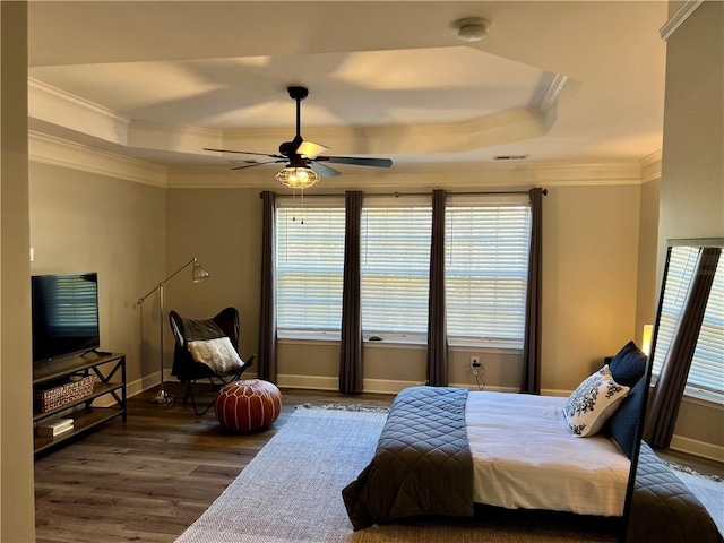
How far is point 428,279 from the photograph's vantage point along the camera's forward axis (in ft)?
17.6

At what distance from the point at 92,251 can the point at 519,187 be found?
445 centimetres

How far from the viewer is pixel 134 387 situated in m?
5.23

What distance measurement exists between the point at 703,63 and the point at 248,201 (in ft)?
15.7

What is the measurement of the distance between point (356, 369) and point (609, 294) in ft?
9.36

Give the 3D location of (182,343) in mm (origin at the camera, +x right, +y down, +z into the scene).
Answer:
(-1767, 708, 4652)

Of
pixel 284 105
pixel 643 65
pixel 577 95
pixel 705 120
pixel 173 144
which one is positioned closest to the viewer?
pixel 705 120

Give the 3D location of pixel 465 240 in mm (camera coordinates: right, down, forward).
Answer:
(1153, -347, 5262)

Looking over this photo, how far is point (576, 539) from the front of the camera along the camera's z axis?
2.63 m

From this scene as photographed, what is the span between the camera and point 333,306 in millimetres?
5547

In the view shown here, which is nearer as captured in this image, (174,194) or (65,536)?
(65,536)

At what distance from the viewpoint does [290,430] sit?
4176mm

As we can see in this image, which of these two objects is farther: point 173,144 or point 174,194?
point 174,194

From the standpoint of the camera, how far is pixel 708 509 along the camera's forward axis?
1.65 meters

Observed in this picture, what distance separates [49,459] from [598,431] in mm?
3932

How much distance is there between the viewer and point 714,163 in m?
1.43

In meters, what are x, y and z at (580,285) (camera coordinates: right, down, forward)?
(2.36, 0.15, 5.10)

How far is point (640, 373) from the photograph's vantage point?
290 cm

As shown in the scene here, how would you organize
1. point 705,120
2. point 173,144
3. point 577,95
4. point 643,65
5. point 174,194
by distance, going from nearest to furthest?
point 705,120 < point 643,65 < point 577,95 < point 173,144 < point 174,194

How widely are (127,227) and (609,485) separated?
4923 mm

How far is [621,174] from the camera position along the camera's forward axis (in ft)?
16.2

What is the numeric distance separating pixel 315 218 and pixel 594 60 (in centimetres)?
368

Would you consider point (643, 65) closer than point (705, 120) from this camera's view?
No
